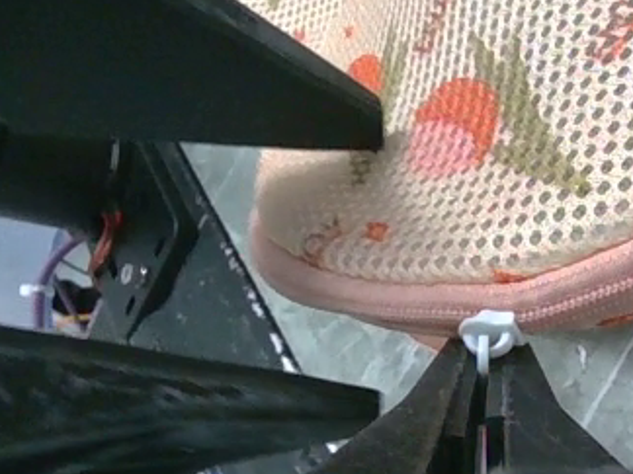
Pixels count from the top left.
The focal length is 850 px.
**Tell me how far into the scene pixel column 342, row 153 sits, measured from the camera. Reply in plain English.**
It's 174 millimeters away.

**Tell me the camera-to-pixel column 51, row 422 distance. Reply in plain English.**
I'd estimate 111 millimeters.

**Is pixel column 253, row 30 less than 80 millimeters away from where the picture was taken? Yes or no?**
No

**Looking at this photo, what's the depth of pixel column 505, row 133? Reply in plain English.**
142 millimeters.

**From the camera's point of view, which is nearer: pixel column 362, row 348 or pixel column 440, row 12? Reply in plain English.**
It looks like pixel column 440, row 12 is nearer.

